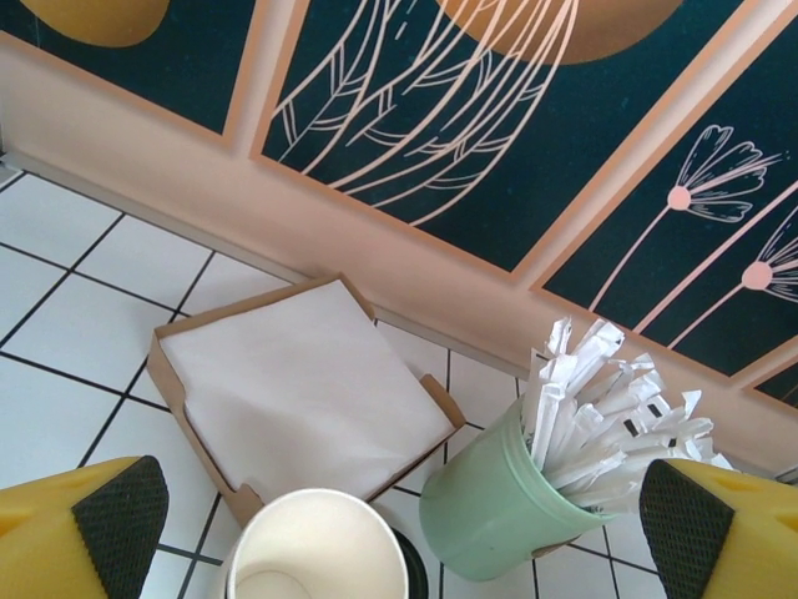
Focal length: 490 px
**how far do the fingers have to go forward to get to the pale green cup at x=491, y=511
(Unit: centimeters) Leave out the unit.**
19.6

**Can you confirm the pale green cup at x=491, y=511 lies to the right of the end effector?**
Yep.

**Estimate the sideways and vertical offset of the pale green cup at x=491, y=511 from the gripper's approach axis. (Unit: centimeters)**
right 7.0; down 23.6

